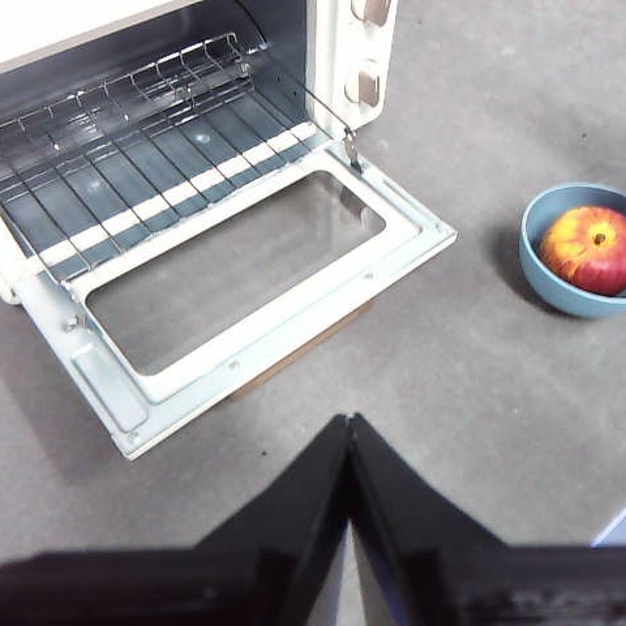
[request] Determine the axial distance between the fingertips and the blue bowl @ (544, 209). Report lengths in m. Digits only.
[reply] 0.382
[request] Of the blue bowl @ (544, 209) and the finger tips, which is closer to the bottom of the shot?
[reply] the finger tips
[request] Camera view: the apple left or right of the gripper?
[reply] right
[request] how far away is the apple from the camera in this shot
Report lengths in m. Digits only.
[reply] 0.454
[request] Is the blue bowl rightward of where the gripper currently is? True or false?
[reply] true
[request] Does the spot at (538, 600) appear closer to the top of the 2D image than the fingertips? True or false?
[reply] false
